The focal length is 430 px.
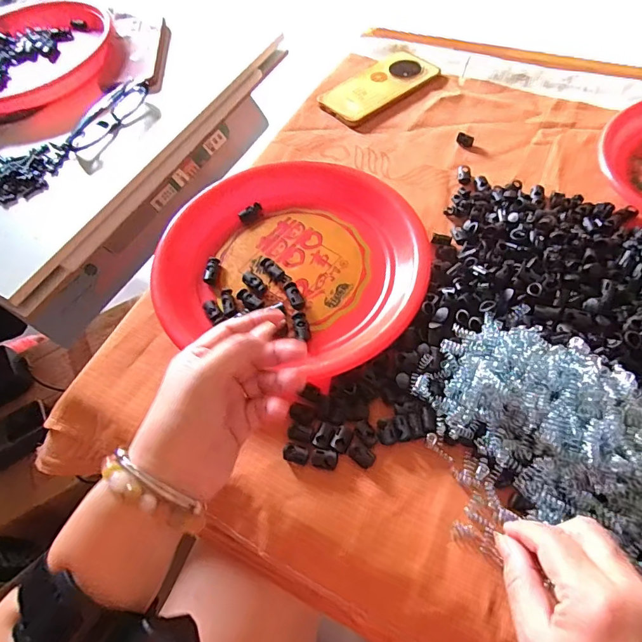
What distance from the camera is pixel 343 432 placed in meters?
0.339

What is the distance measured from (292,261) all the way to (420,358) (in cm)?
16.4

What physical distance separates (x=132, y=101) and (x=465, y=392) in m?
0.536

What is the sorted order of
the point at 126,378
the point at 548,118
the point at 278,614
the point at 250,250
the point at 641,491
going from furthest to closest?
the point at 548,118 > the point at 250,250 > the point at 126,378 > the point at 278,614 > the point at 641,491

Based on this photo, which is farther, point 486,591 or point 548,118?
point 548,118

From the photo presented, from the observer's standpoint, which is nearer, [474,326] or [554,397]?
[554,397]

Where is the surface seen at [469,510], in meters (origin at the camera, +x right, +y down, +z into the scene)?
(0.106, 0.136, 0.308)

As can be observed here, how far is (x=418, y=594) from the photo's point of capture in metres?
0.292

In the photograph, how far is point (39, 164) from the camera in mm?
519

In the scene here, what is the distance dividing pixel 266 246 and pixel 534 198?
0.285 meters

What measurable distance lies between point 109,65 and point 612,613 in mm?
769

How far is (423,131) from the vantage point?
532 mm

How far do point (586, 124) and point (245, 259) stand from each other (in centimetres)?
43.1

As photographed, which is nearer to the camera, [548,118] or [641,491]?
[641,491]

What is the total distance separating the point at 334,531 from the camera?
0.312 metres

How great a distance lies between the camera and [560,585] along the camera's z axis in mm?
226

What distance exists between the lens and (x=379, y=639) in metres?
0.304

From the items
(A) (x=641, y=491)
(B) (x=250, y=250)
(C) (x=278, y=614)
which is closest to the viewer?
(A) (x=641, y=491)

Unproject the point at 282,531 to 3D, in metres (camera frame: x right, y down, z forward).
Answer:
(-0.028, 0.156, 0.320)

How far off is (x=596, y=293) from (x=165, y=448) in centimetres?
34.5

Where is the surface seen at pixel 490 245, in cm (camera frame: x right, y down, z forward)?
(15.7, -7.0, 40.2)

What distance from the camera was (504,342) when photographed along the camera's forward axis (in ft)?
1.072

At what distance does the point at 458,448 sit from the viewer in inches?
13.08
